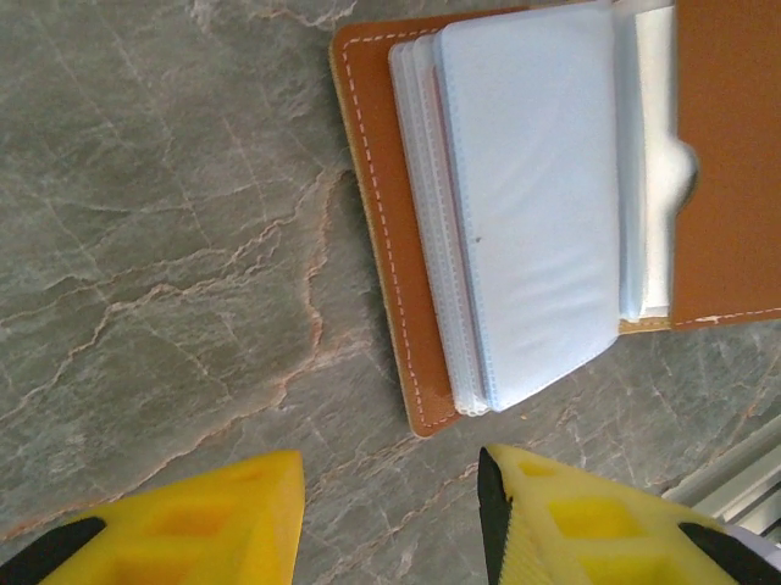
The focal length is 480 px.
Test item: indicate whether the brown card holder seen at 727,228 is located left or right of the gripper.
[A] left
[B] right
[B]
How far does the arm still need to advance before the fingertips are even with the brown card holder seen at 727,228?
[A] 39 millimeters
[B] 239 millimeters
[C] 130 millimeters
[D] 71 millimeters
[D]
